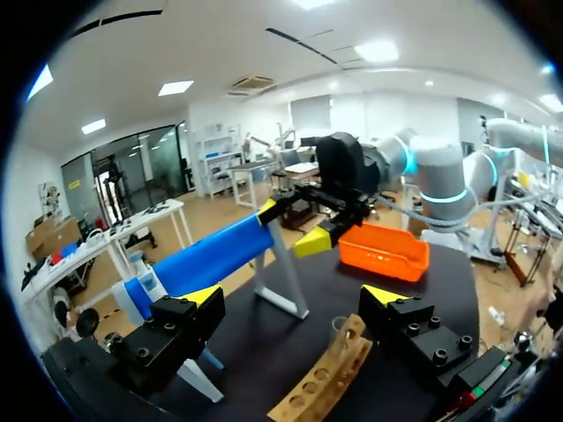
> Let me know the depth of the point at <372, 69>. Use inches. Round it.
About 95 inches.
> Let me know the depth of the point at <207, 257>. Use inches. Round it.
About 10 inches.
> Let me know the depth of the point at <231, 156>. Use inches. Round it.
About 181 inches.
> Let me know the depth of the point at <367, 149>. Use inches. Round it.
About 11 inches.
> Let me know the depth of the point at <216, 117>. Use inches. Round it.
About 162 inches.
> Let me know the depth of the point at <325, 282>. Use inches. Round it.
About 20 inches.
